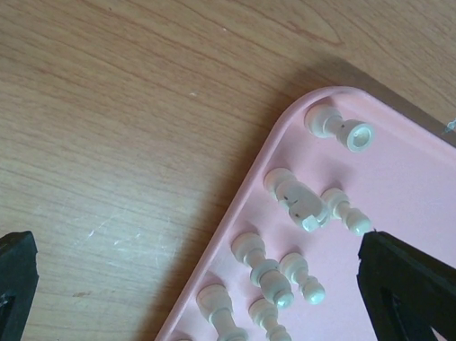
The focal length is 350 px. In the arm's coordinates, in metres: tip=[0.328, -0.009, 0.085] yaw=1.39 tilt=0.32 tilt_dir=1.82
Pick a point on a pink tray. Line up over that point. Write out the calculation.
Pink tray: pixel (419, 188)
Spot straight below the gripper: (151, 157)
Offset right in the picture ≈ 0.164 m
Offset up in the picture ≈ -0.038 m
Picture right, in the arm's axes = (cos(yaw), sin(yaw)) = (cos(1.39), sin(1.39)) = (0.180, 0.984)
Picture up, in the arm's axes = (-sin(yaw), cos(yaw)) = (-0.984, 0.180)
Move = offset right · picture right + offset up · picture up = 0.164 · (0.180, 0.984) + (-0.038) · (-0.984, 0.180) = (0.067, 0.155) m
Target = tip + move = (0.328, -0.009) + (0.067, 0.155) = (0.395, 0.146) m
Distance to move = √(0.067² + 0.155²) = 0.169 m
Lined up to begin with (within 0.02 m)? 0.169 ≥ 0.02, so no
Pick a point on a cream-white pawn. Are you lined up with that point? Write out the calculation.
Cream-white pawn: pixel (247, 249)
Spot straight below the gripper: (151, 157)
Offset right in the picture ≈ 0.046 m
Offset up in the picture ≈ -0.052 m
Picture right, in the arm's axes = (cos(yaw), sin(yaw)) = (cos(1.39), sin(1.39)) = (0.180, 0.984)
Picture up, in the arm's axes = (-sin(yaw), cos(yaw)) = (-0.984, 0.180)
Move = offset right · picture right + offset up · picture up = 0.046 · (0.180, 0.984) + (-0.052) · (-0.984, 0.180) = (0.059, 0.036) m
Target = tip + move = (0.328, -0.009) + (0.059, 0.036) = (0.387, 0.027) m
Distance to move = √(0.059² + 0.036²) = 0.069 m
Lined up (within 0.02 m)? 0.069 ≥ 0.02, so no
